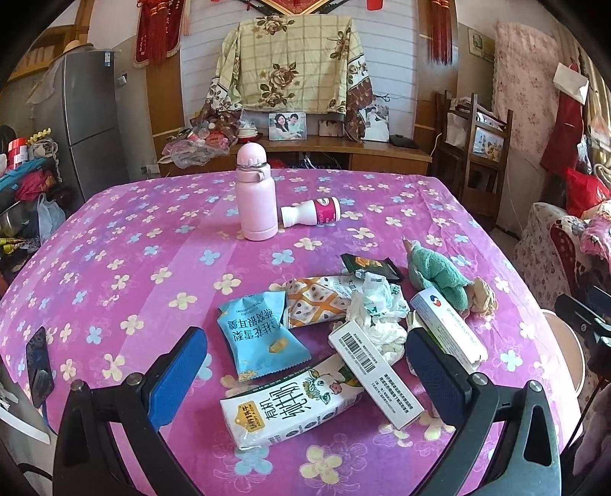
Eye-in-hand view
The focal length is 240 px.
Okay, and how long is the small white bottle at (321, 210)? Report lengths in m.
~0.108m.
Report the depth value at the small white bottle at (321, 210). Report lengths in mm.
~420mm.
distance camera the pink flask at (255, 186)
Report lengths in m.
~0.350m.
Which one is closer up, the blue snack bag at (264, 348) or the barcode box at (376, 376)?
The barcode box.
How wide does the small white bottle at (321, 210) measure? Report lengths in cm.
~4.7cm.
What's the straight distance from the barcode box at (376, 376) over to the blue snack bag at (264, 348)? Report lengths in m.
~0.118m.
